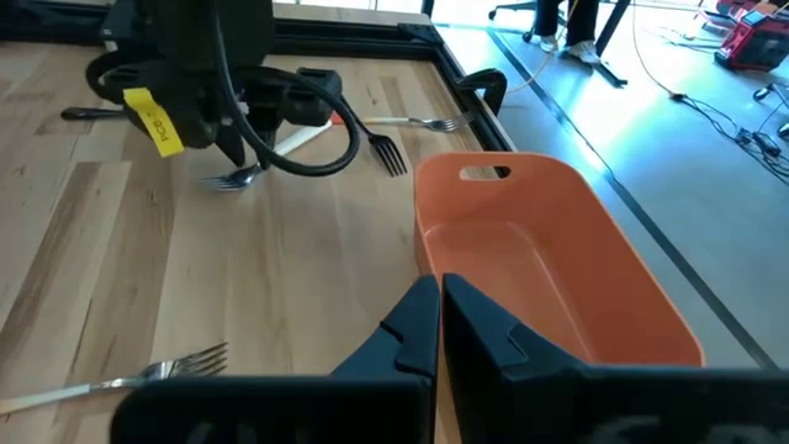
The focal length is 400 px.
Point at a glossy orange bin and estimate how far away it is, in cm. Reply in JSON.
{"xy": [519, 230], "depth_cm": 38.3}
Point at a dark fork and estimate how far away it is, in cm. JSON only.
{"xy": [382, 142], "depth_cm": 44.5}
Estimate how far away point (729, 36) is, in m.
3.26
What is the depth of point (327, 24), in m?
0.59
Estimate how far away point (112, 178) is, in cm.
35.3
